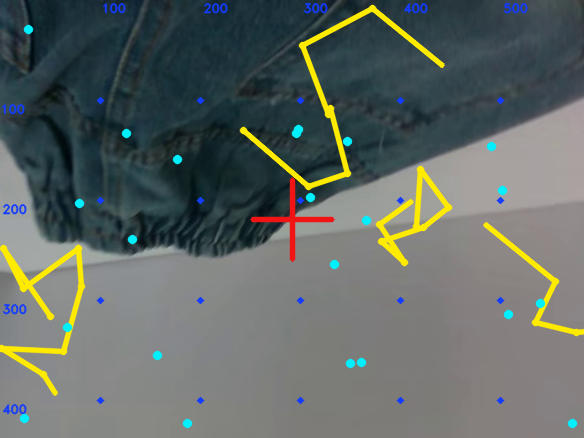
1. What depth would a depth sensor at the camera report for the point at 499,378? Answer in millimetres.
Roughly 365 millimetres.
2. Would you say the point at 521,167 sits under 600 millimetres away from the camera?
Yes.
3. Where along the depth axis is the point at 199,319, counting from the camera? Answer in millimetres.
Roughly 503 millimetres.
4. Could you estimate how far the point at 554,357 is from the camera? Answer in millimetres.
Roughly 354 millimetres.
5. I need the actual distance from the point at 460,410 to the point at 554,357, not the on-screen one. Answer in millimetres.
Roughly 69 millimetres.
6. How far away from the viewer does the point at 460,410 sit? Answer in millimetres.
Roughly 370 millimetres.
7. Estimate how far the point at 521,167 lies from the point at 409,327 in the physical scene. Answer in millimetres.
Roughly 137 millimetres.
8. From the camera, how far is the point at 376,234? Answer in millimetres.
Roughly 453 millimetres.
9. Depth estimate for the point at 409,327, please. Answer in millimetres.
Roughly 407 millimetres.
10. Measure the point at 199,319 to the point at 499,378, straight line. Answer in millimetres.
Roughly 260 millimetres.
